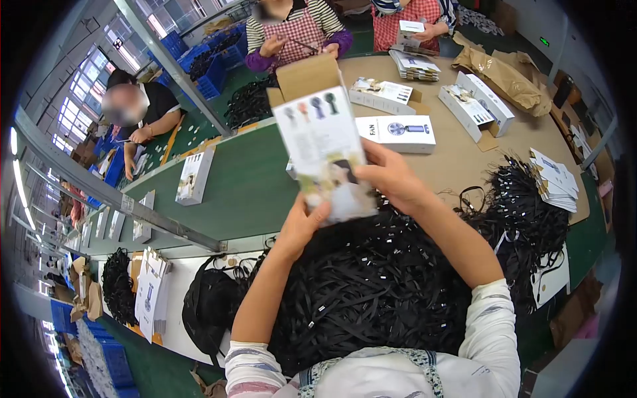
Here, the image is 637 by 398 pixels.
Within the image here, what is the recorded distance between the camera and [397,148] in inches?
18.85

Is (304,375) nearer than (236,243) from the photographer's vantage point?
Yes

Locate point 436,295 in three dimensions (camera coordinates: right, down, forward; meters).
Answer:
(0.214, 0.160, 0.296)

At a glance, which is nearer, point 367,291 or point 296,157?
point 296,157

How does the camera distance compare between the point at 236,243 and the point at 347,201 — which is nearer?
the point at 347,201

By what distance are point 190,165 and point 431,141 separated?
80.2 centimetres

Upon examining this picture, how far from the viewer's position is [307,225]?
11.60 inches

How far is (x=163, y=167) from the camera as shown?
0.818 m

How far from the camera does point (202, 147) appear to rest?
74.6cm

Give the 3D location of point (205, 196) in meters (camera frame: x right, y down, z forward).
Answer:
(-0.387, -0.031, 0.632)

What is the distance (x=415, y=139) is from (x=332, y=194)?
0.316 meters

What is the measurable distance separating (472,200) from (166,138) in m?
1.542

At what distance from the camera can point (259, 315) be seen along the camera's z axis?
29.5 cm

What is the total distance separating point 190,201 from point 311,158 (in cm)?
53.2

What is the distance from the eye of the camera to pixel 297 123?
0.253 m

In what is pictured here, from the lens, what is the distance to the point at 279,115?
0.250 metres

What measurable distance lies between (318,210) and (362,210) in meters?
0.064

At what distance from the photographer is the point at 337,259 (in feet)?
1.218

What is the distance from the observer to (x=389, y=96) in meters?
0.530

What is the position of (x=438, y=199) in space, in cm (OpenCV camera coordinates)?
(16.1, -0.9, 23.8)

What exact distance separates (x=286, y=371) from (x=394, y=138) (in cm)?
64.2
